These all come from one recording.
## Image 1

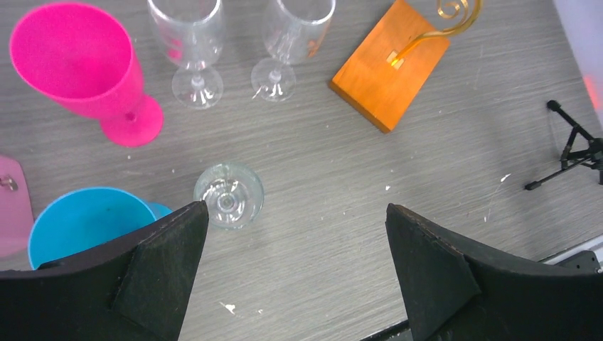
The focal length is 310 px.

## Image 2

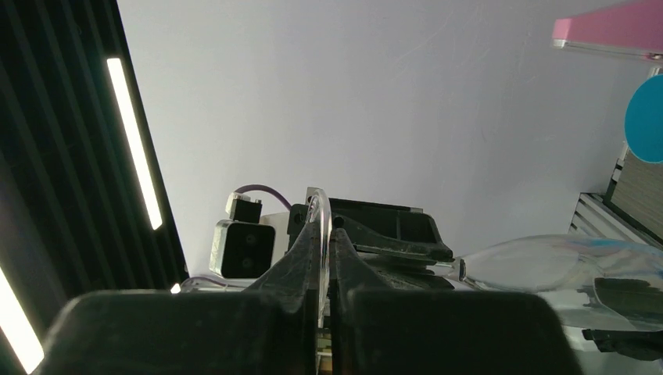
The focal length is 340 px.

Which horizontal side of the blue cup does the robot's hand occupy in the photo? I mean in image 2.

Left.

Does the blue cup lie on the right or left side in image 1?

Left.

